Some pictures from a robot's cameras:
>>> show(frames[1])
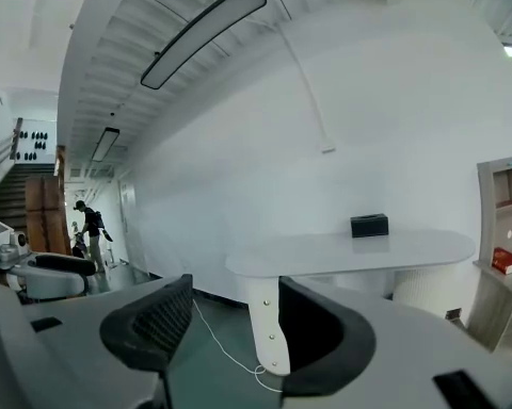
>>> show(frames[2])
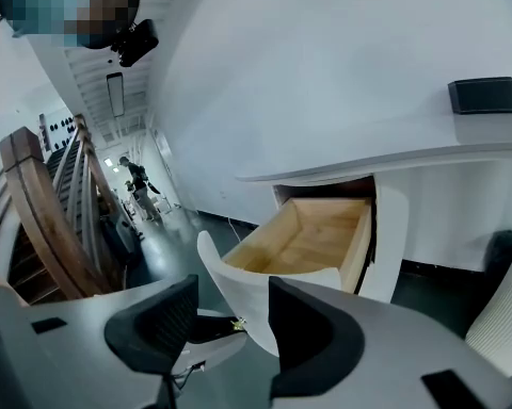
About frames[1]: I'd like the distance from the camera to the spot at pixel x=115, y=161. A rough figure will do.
Roughly 2.4 m
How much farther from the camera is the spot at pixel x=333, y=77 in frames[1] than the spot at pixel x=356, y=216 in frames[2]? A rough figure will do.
0.6 m
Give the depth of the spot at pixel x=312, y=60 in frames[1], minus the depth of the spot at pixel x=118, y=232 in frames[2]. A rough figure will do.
-0.5 m
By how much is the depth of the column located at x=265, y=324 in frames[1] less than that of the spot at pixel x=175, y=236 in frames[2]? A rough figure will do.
1.4 m
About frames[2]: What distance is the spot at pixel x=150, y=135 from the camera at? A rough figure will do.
Roughly 3.0 m
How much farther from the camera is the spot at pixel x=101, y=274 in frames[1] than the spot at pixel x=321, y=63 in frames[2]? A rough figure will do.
1.8 m
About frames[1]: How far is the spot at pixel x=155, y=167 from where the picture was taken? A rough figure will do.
Roughly 2.0 m
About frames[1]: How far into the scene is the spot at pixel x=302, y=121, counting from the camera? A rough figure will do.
Roughly 1.1 m
